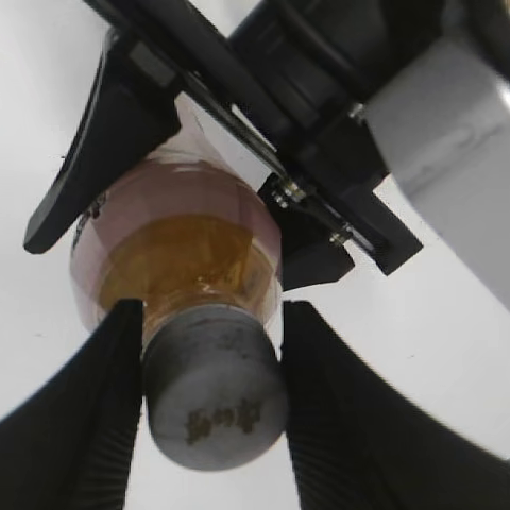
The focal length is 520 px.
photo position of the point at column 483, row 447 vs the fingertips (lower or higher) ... lower
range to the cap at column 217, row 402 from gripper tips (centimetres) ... 2.8
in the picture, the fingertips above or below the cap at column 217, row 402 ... above
